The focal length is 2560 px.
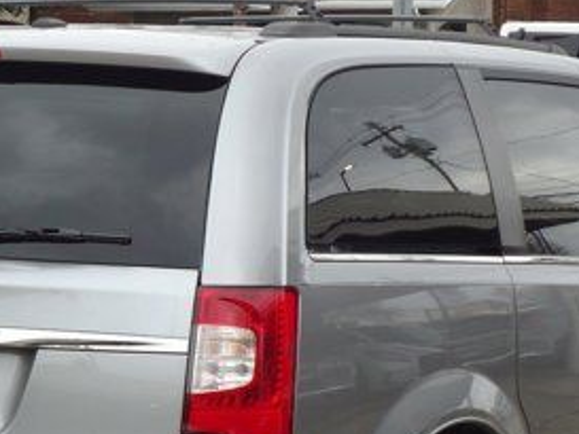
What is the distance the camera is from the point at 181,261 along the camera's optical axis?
5.47 m

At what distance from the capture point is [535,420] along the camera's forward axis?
640cm

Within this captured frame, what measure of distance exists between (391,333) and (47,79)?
3.18 ft

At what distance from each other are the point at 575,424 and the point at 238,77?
149cm

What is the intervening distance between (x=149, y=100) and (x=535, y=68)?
59.0 inches

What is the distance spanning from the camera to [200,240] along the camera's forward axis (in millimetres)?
5476

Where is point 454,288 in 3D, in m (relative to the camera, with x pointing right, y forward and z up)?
(0.39, 6.12, -0.17)

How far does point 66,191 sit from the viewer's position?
18.5ft

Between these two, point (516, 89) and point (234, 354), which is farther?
point (516, 89)

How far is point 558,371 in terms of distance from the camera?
6.53 metres

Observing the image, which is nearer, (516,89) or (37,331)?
(37,331)

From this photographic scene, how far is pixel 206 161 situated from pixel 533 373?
4.12ft

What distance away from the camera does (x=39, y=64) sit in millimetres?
5839

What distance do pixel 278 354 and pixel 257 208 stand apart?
32cm

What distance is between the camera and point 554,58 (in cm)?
705

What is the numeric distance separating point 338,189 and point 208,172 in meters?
0.39

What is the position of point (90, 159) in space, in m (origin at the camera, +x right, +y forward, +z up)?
(-0.44, 5.64, 0.13)

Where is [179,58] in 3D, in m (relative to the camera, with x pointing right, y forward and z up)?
(-0.25, 5.73, 0.35)

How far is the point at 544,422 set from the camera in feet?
21.2

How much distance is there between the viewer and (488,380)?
6.20 meters
